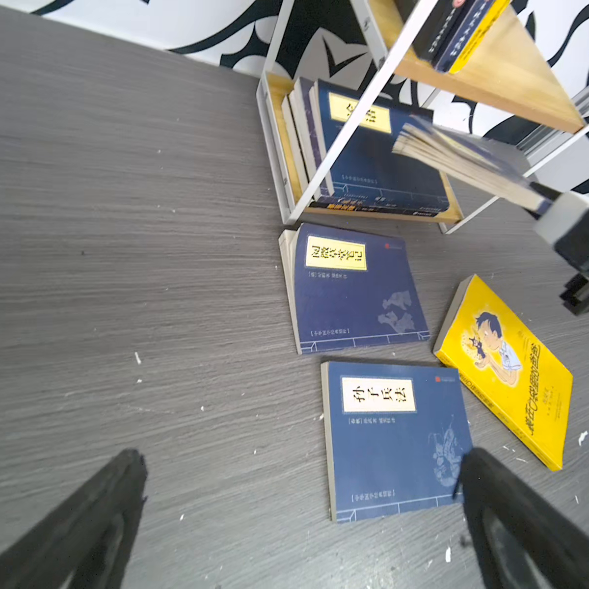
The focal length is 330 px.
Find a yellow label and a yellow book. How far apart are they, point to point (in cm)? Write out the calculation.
Yellow label: at (335, 254), depth ≈ 38.3 cm
Yellow book: at (512, 373), depth ≈ 44.6 cm
Gap across the image ≈ 28.6 cm
Depth gap = 44.6 − 38.3 = 6.3 cm
Total distance = √(gap across the image² + depth gap²) = √(28.6² + 6.3²) = 29.3 cm
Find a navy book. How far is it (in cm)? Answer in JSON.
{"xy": [397, 436], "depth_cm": 34.4}
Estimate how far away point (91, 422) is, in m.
0.25
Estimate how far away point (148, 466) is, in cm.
25.1
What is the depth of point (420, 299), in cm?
45.2
